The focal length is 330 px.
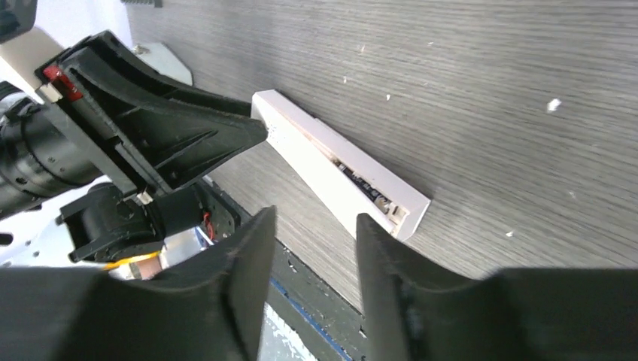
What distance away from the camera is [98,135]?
0.661ft

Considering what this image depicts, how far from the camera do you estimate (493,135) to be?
149 millimetres

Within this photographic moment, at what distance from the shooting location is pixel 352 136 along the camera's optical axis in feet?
0.703

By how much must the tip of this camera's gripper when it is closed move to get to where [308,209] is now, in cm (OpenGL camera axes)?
(-0.8, -0.7, -12.9)

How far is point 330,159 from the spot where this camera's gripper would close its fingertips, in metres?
0.063

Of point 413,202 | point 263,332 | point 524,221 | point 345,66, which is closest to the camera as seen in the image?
point 524,221

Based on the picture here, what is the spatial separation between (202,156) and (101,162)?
0.202 ft

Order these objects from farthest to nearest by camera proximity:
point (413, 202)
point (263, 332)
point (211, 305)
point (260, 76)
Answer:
1. point (263, 332)
2. point (260, 76)
3. point (413, 202)
4. point (211, 305)

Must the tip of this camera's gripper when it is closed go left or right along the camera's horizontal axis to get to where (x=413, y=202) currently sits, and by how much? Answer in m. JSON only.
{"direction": "right", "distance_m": 0.054}

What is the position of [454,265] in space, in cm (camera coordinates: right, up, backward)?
(7.6, -4.7, -18.4)

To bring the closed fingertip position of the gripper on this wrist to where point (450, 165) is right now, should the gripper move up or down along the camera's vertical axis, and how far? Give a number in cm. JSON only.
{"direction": "up", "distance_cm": 2.5}

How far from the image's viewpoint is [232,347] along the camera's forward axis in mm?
82

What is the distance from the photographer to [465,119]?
0.156 metres

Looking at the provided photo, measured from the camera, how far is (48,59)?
195mm

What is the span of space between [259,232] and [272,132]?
0.133 m

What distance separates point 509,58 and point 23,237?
1.551 ft

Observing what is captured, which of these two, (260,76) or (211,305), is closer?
(211,305)

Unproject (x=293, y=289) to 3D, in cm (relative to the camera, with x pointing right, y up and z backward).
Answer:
(-2.9, -11.3, -34.0)

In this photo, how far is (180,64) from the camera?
15.12 inches

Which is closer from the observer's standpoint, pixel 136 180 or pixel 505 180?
pixel 505 180

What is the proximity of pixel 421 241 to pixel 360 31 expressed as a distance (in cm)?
12.9

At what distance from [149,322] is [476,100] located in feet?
0.500

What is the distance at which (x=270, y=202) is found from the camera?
324mm

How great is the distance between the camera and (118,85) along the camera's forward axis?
0.624 ft

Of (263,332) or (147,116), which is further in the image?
(263,332)

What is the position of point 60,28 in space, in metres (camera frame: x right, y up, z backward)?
(-0.401, 0.235, -0.497)

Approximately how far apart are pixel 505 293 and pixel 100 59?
23.3 centimetres
